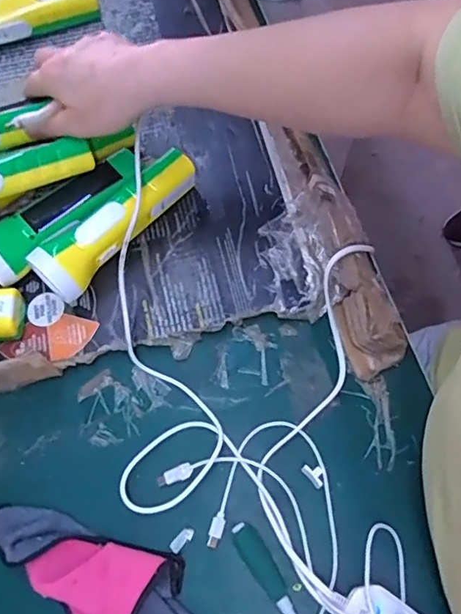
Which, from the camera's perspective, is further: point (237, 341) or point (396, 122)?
point (237, 341)

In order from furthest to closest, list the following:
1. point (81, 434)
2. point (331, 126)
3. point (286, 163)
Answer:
point (286, 163)
point (81, 434)
point (331, 126)

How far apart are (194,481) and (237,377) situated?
92mm

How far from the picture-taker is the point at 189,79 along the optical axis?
41.3 cm

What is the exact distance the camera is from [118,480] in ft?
1.405

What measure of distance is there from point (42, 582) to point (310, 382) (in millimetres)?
254

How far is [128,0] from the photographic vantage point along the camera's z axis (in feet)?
2.035

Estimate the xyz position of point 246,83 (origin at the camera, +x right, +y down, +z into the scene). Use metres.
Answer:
(0.012, -0.168, 0.397)

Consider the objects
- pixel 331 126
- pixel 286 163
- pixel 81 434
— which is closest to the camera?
pixel 331 126

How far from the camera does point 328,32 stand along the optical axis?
359 mm

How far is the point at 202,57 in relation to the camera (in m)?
0.402

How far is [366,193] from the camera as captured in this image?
1299 millimetres

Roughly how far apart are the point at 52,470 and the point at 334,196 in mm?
335

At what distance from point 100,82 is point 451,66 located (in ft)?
0.875

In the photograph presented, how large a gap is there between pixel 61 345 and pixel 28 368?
0.044 m

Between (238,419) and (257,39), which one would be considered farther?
(238,419)

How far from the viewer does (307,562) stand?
388 mm

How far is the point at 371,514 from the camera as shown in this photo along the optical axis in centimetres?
40.8

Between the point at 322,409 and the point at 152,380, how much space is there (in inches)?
5.80

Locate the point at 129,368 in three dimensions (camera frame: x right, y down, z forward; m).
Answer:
(-0.088, 0.053, 0.462)

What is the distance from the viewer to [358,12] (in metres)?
0.357

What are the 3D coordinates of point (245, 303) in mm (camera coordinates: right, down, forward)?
(14, -3, 468)

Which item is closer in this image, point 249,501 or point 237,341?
point 249,501
